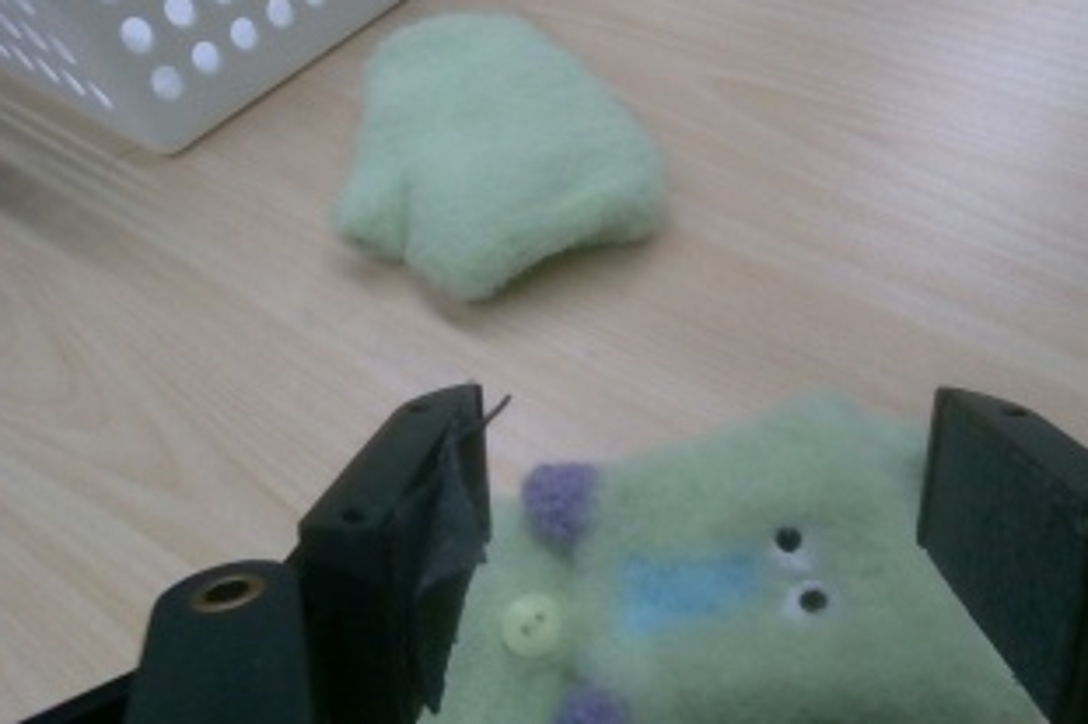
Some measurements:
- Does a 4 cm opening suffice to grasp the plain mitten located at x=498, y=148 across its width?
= No
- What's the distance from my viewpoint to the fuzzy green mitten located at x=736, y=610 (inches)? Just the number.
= 5
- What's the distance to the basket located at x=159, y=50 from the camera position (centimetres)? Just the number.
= 23
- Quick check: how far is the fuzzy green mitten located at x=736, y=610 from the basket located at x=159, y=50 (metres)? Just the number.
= 0.23
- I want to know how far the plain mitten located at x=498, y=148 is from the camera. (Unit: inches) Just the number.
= 8
